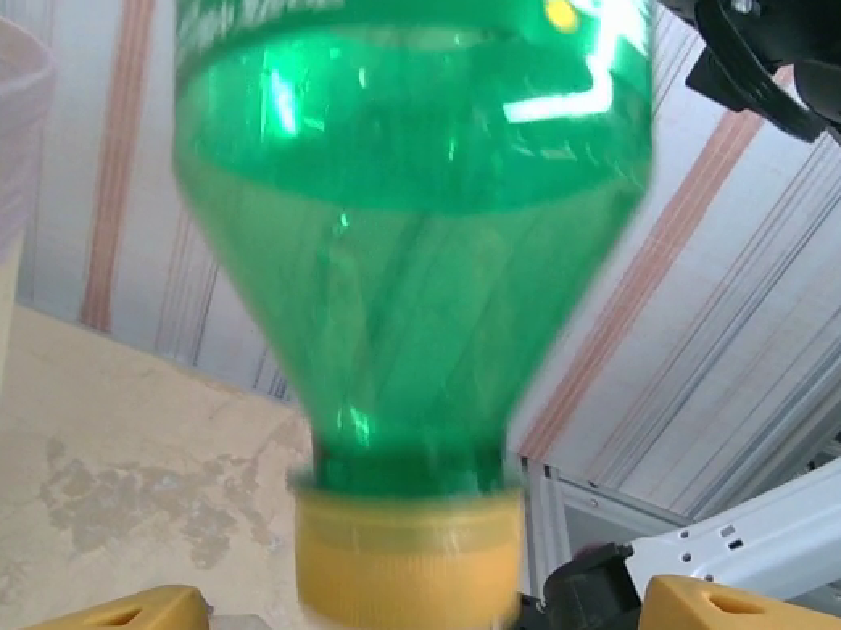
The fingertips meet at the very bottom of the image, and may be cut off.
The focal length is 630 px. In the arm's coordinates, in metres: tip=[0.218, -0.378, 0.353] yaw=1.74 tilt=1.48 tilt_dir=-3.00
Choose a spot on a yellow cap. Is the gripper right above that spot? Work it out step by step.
Yellow cap: at (408, 555)
Spot straight below the gripper: (419, 607)
Gap right in the image ~ -0.007 m
Gap up in the image ~ -0.005 m, ignoring height (the point only appears above the landing spot because of the viewpoint)
Image right, in the arm's axes = (cos(yaw), sin(yaw)) = (cos(1.74), sin(1.74)) = (-0.168, 0.986)
Image up, in the arm's axes = (-sin(yaw), cos(yaw)) = (-0.986, -0.168)
Move = gap right * image right + gap up * image up = -0.007 * (-0.168, 0.986) + (-0.005) * (-0.986, -0.168) = (0.006, -0.006) m
Goal = tip + move = (0.218, -0.378) + (0.006, -0.006) = (0.224, -0.384) m
Distance to move = sqrt(0.006**2 + (-0.006)**2) = 0.008 m
Lined up (within 0.02 m)? 0.008 < 0.02, so yes
